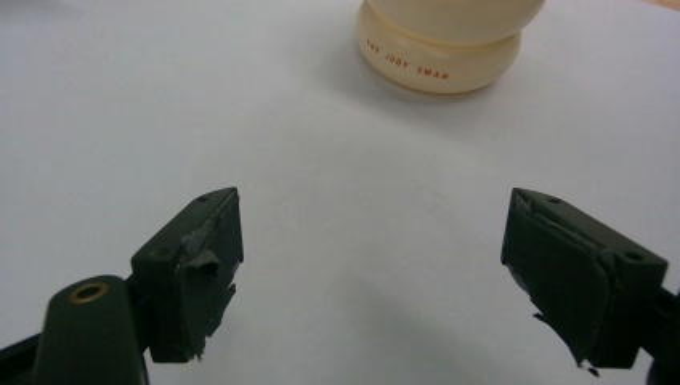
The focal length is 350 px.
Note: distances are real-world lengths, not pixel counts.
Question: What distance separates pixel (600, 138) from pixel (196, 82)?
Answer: 24.4 cm

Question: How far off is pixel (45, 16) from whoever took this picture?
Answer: 24.6 cm

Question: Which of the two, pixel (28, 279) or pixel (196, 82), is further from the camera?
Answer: pixel (196, 82)

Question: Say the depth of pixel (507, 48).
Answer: 19.7 cm

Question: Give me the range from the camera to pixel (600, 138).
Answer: 20.3 cm

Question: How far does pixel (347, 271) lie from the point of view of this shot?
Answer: 15.3 cm

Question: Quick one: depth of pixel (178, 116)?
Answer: 19.8 cm

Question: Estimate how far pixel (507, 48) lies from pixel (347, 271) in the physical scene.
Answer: 15.5 cm

